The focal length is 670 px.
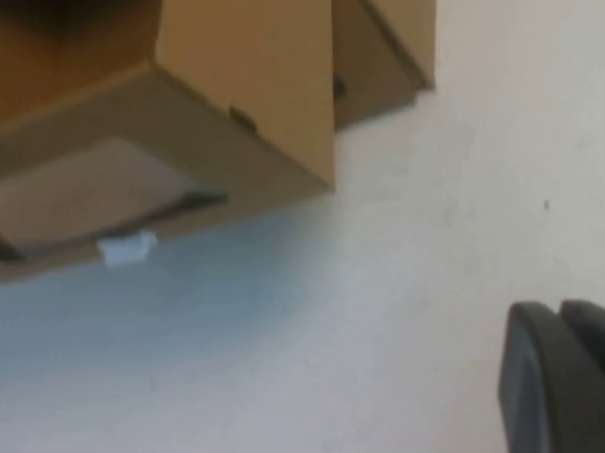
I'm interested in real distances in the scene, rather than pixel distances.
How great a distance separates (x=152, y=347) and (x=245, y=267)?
0.094 metres

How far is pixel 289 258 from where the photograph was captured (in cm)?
47.6

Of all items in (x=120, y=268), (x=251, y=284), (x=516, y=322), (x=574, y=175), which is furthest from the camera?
(x=120, y=268)

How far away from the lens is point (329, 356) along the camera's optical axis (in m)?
0.409

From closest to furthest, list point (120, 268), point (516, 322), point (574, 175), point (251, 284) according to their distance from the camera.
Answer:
point (516, 322) < point (574, 175) < point (251, 284) < point (120, 268)

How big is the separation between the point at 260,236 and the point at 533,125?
207mm

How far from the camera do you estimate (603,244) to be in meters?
0.350

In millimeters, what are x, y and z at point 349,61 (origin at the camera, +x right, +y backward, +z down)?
(33, -471, -115)

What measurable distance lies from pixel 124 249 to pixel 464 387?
202 mm

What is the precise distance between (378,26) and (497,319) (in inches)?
8.23

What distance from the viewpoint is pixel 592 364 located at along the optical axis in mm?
81

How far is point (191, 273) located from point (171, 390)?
0.322 feet

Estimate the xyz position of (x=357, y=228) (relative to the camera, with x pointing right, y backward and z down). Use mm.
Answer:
(37, -454, 2)

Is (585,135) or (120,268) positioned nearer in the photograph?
(585,135)

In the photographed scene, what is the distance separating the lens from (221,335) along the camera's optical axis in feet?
1.548

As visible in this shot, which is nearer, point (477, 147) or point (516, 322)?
point (516, 322)

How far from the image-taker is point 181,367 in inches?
18.76

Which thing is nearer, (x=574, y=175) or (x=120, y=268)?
(x=574, y=175)

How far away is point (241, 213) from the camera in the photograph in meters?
0.363

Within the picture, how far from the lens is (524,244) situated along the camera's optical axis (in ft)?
1.232

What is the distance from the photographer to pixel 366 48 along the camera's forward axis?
18.12 inches

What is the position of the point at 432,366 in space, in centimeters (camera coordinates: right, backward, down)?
(7.0, -36.5, 7.6)

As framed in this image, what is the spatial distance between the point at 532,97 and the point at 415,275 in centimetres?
14.0
